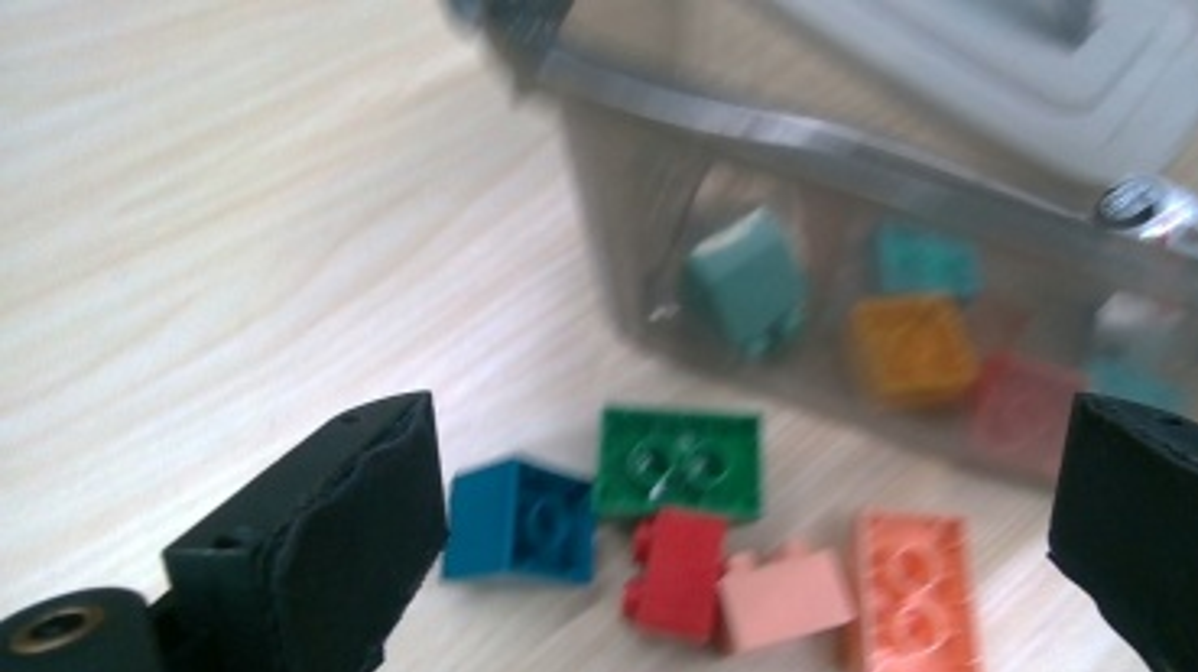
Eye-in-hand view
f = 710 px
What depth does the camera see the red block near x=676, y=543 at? 7.4 inches
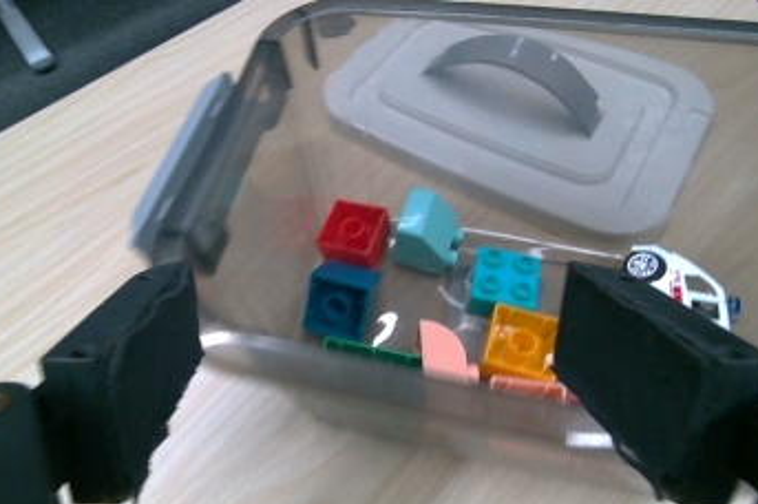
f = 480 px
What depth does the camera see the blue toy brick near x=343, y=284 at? 9.8 inches
